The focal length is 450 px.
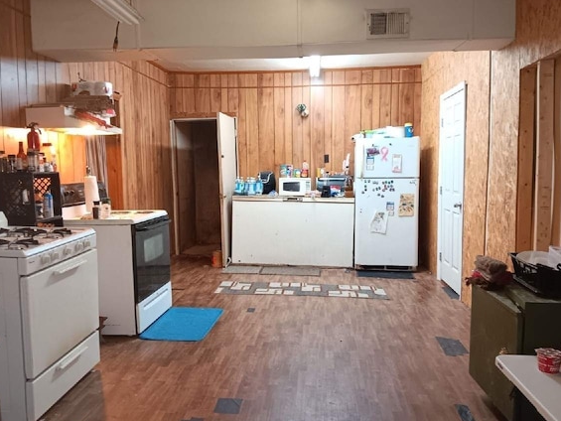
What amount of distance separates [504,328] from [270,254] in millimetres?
3926

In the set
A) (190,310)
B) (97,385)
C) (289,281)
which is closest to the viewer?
(97,385)

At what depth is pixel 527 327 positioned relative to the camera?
6.73 feet

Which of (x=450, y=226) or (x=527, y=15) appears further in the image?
(x=450, y=226)

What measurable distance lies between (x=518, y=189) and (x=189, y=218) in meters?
5.15

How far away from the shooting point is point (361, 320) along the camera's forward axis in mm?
3910

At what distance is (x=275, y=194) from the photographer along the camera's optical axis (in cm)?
606

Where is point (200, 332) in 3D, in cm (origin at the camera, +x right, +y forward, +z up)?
(-65, 363, -98)

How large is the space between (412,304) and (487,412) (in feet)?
6.33

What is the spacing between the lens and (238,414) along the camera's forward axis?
2436 millimetres

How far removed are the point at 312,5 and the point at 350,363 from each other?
2.62 meters

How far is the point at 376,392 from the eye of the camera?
8.73ft

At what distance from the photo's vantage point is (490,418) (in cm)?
238

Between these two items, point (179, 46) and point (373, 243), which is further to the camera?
point (373, 243)

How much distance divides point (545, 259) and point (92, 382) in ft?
9.16

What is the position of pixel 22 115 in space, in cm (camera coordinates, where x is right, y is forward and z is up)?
(-188, 325, 69)

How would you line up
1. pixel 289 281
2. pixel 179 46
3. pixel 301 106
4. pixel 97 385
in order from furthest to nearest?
pixel 301 106 → pixel 289 281 → pixel 179 46 → pixel 97 385

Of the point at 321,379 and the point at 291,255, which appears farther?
the point at 291,255

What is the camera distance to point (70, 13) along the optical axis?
11.3 ft

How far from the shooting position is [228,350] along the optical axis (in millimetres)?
3273

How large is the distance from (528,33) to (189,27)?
242cm

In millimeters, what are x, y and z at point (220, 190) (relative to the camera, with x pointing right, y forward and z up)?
(-767, 5759, 262)

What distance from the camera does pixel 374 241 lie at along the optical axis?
18.5 ft
